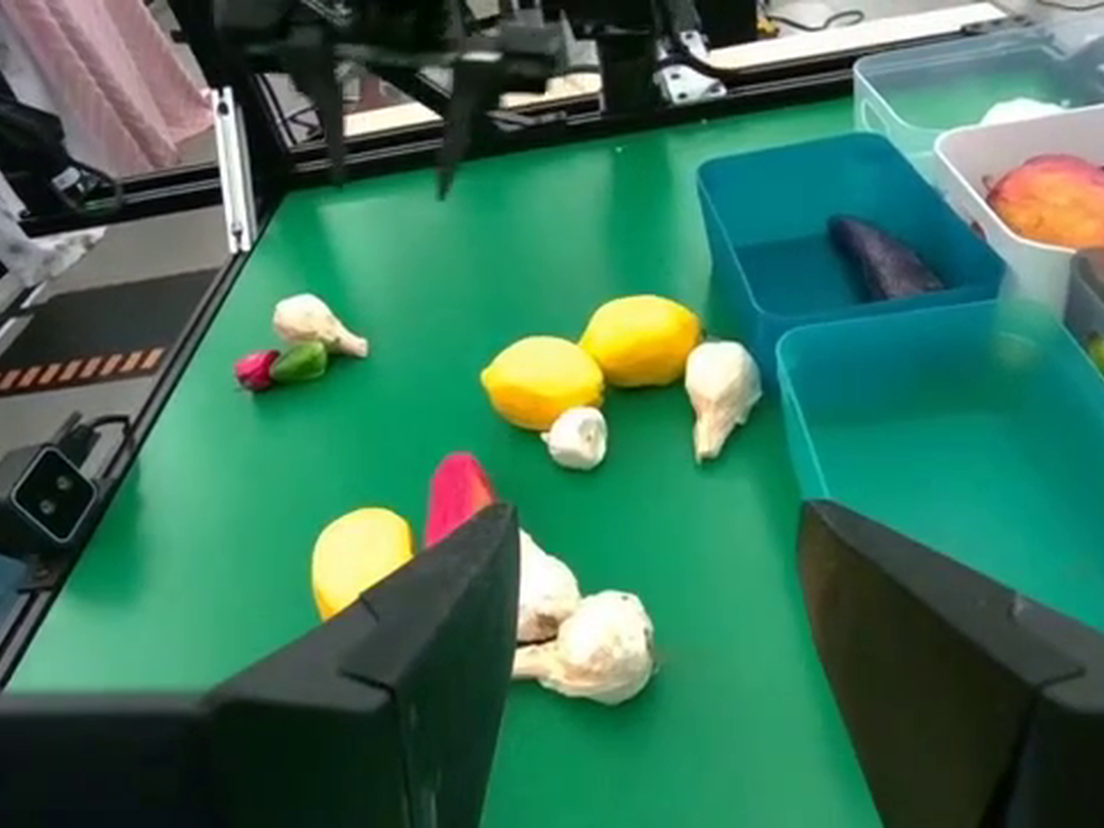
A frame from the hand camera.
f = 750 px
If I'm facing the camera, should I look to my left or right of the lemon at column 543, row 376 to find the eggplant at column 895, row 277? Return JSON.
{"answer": "left"}
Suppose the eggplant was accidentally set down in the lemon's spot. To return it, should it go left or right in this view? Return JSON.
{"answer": "right"}
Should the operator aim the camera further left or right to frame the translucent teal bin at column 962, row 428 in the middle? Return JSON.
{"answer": "right"}
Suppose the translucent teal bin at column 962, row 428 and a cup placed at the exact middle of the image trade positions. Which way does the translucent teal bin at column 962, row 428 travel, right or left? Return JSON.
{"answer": "left"}
